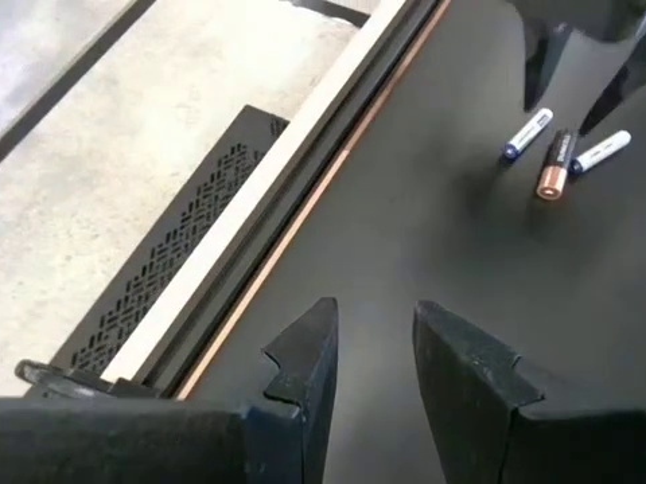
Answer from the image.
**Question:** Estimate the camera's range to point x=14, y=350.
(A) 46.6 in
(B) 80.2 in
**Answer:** (A) 46.6 in

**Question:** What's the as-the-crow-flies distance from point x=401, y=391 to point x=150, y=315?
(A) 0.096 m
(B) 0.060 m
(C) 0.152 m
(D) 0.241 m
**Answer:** (C) 0.152 m

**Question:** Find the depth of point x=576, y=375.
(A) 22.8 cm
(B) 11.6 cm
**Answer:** (A) 22.8 cm

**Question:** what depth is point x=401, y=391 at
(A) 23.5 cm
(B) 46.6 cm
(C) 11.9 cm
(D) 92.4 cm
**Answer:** (A) 23.5 cm

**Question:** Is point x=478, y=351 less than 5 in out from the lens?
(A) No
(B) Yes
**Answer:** (B) Yes

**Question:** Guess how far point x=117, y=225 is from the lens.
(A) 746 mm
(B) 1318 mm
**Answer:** (B) 1318 mm

